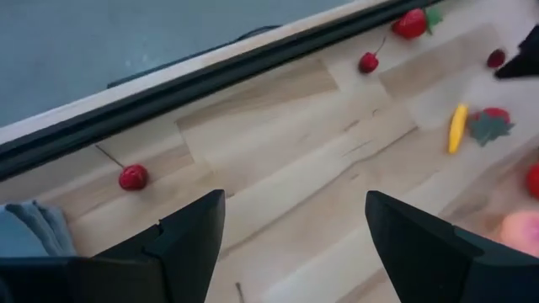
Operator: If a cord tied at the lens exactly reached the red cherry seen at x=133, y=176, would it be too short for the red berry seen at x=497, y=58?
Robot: yes
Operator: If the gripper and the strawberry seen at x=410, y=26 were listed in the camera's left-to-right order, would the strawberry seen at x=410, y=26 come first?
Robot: no
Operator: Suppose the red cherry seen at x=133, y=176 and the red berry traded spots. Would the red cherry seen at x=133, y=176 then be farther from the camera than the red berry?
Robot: yes
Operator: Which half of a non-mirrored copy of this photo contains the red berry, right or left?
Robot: right
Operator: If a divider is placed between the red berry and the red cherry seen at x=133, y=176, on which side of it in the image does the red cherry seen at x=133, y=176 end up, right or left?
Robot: left
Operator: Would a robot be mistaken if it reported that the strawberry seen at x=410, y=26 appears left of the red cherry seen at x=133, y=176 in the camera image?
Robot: yes
